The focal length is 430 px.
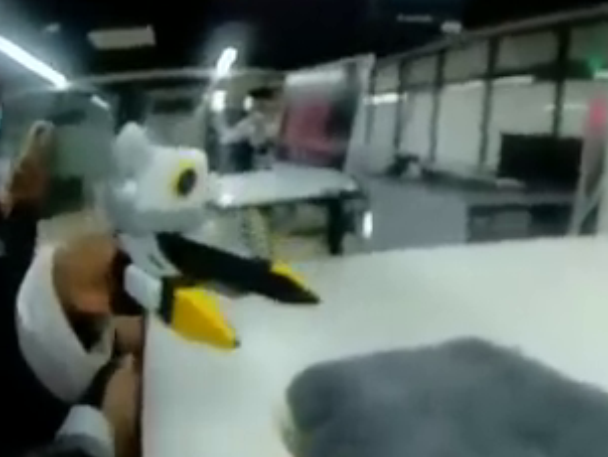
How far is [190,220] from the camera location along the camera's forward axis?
36.2 centimetres

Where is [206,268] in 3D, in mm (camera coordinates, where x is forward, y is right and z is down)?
(357, -84, 31)

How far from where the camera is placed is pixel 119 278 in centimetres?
34.0

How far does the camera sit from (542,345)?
409 millimetres

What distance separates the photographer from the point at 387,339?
1.510ft

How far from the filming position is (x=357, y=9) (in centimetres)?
75.4

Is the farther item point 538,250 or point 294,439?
point 538,250

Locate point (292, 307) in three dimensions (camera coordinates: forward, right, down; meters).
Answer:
(0.570, -0.017, 0.103)

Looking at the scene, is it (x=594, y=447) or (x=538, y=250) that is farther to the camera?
(x=538, y=250)

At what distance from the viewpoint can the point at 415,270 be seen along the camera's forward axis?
72.4cm

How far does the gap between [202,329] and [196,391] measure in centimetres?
15.3

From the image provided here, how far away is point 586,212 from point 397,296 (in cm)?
278.7

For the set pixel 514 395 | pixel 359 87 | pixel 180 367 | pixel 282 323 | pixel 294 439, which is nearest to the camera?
pixel 514 395

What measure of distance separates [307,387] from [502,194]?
2.238 metres

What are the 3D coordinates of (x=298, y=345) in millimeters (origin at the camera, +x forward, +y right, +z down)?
(457, -9, 125)

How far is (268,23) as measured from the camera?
0.848 meters

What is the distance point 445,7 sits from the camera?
681 mm

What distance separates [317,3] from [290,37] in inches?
3.43

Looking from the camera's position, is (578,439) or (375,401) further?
(375,401)

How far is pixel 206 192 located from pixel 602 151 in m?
3.221

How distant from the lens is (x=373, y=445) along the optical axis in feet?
0.683

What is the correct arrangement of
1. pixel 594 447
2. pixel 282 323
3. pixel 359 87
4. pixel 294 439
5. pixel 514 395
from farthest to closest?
pixel 359 87
pixel 282 323
pixel 294 439
pixel 514 395
pixel 594 447

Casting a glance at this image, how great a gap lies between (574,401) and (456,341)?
12.8 cm
